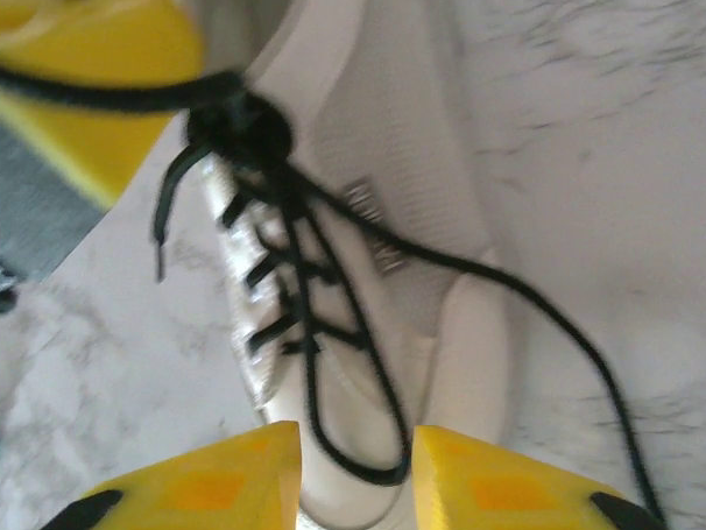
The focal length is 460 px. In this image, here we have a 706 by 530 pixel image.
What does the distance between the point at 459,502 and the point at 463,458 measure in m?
0.012

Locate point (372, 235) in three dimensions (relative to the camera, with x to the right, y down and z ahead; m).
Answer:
(0.005, -0.008, 0.125)

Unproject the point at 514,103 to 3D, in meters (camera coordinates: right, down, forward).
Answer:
(0.056, -0.056, 0.159)

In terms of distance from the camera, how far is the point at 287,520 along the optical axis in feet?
0.260

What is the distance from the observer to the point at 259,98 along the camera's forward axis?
0.362 feet

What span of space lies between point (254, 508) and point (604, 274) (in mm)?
128

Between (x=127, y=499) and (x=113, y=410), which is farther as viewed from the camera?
(x=113, y=410)

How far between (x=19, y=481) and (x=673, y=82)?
0.400 metres

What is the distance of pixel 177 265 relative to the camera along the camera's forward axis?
0.766 ft

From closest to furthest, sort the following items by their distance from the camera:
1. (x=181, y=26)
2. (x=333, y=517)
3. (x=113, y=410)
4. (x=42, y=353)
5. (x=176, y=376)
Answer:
(x=181, y=26) < (x=333, y=517) < (x=176, y=376) < (x=113, y=410) < (x=42, y=353)

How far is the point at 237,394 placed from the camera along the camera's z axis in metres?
0.211

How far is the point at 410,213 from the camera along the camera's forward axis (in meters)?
0.134

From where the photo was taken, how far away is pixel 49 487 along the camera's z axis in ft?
0.908

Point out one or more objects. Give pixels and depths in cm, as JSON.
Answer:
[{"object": "sneaker", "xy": [390, 162], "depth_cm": 13.3}]

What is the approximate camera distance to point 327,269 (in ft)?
0.393

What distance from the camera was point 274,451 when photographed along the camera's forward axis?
76 millimetres

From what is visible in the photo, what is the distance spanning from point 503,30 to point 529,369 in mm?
119

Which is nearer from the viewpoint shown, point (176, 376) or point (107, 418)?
point (176, 376)
